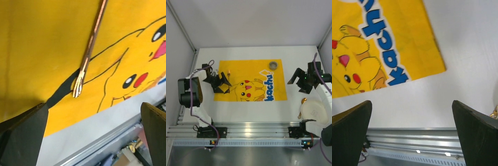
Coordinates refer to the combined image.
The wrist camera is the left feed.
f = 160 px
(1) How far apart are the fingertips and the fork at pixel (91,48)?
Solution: About 0.052 m straight-line.
